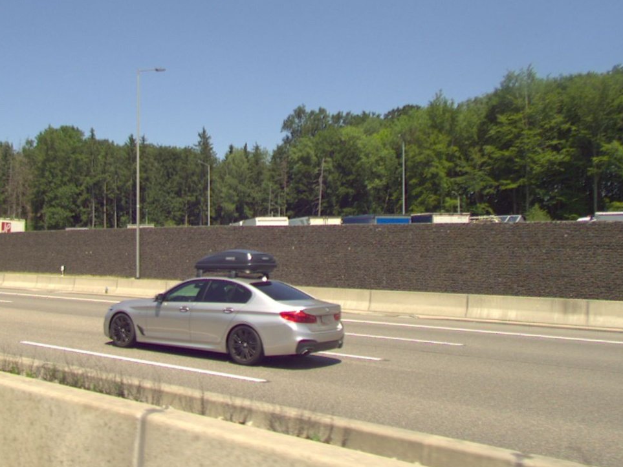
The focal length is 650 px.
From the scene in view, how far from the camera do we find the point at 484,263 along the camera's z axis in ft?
87.2

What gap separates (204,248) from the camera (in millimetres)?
33933

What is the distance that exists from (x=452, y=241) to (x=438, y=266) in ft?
3.68

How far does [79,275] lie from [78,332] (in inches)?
1024

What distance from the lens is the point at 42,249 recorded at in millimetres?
41248

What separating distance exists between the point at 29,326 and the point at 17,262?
30294 mm

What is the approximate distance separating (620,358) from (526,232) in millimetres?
12112

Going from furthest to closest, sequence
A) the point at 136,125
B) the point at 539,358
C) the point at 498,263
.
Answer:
the point at 136,125, the point at 498,263, the point at 539,358

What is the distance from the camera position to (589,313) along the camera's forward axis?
69.6ft

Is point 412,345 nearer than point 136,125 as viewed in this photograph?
Yes

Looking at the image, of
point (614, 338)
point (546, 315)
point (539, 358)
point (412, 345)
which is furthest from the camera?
point (546, 315)

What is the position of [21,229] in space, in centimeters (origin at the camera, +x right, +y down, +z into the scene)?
(-2447, -35, 5138)

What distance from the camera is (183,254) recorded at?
114 ft

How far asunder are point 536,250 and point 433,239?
3.82 m

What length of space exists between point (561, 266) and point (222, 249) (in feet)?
51.3

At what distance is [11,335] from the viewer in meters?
13.6

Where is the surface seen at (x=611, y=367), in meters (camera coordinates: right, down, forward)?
(5.13, 2.28, 12.45)

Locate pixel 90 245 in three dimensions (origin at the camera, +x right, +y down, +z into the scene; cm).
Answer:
(-1378, 74, 3865)

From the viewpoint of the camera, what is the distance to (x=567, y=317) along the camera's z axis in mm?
21453

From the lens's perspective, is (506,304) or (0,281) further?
(0,281)

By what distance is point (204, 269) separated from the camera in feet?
111

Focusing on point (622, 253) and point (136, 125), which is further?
point (136, 125)

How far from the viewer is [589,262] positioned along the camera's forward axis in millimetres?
24851
